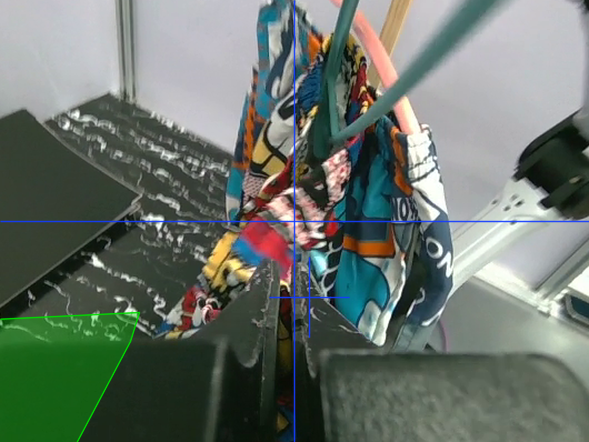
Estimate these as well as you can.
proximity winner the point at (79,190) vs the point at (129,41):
point at (79,190)
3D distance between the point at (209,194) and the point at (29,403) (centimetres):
81
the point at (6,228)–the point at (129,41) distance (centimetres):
52
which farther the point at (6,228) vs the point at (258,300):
point at (6,228)
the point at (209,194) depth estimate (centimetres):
83
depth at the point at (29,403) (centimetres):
3
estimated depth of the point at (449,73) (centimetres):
70
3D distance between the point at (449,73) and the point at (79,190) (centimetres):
64
